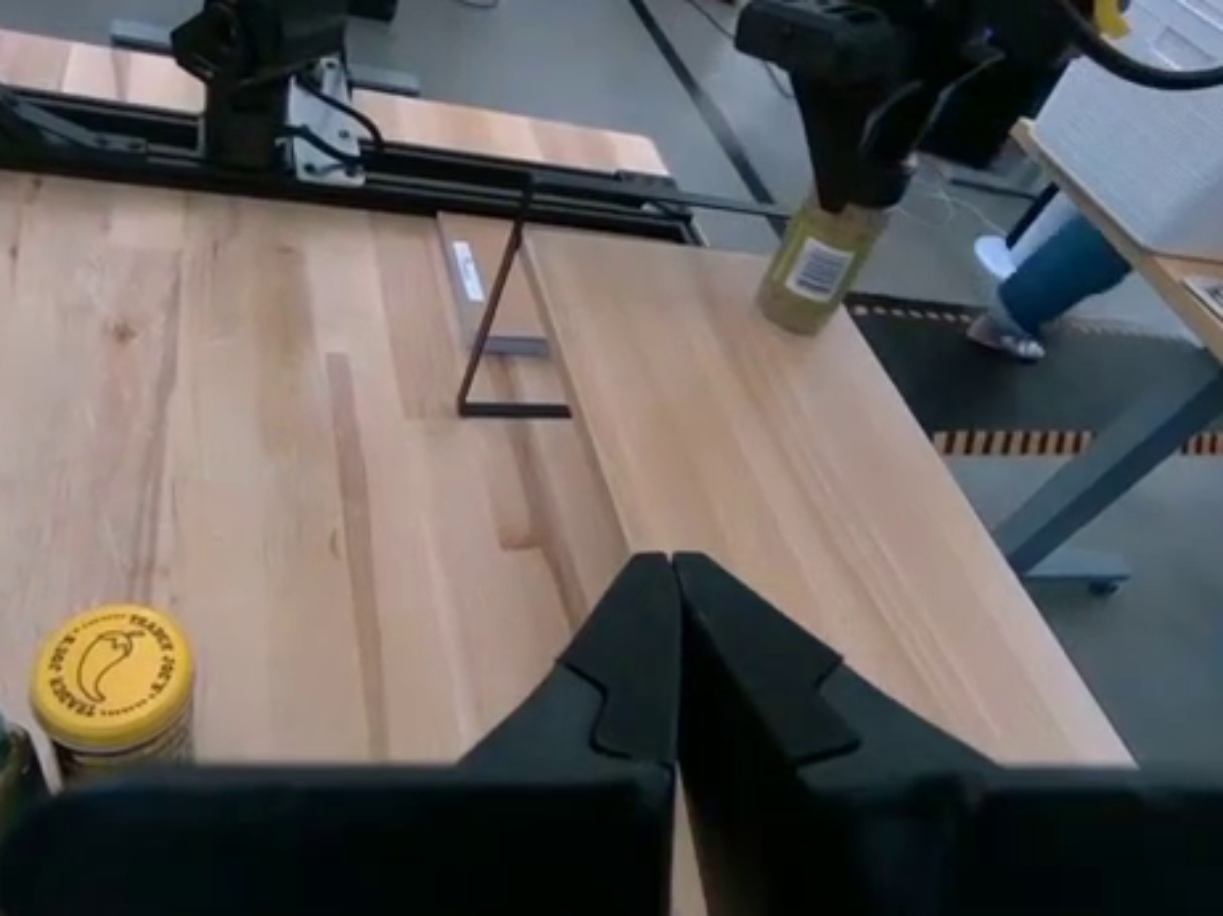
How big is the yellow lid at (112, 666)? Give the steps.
True size ≈ 4.9 cm
Edge pixels: (112, 607), (112, 747)
Size in pixels = 747 − 607 = 140 px
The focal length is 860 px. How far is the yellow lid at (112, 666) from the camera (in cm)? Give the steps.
Depth = focal length × true size / size in pixels = 860 × 4.9 / 140 = 30.1 cm
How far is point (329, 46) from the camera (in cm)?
59.3
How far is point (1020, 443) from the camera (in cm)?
225.7
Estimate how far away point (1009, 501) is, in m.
2.095
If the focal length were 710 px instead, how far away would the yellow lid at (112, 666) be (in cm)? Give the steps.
Depth = focal length × true size / size in pixels = 710 × 4.9 / 140 = 24.9 cm
